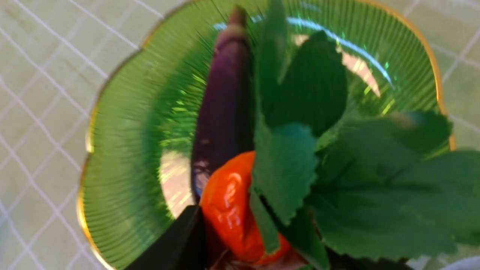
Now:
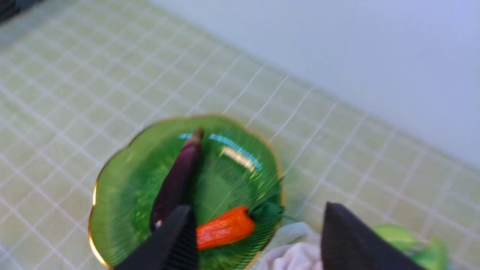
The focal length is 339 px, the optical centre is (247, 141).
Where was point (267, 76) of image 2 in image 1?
out of view
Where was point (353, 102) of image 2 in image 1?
out of view
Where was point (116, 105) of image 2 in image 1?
out of view
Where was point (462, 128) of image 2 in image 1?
out of view
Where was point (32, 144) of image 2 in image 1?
[34, 58]
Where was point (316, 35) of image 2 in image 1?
out of view
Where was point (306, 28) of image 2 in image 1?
out of view
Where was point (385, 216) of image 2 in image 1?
out of view
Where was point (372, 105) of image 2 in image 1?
out of view
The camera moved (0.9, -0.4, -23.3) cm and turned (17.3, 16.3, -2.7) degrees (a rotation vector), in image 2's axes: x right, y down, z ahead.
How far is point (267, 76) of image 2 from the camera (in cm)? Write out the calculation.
Same point in image 1: out of view, so can't triangulate
Depth by eye ≈ 59.7 cm
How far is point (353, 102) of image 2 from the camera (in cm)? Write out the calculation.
Same point in image 1: out of view, so can't triangulate
Depth by eye ≈ 54.8 cm
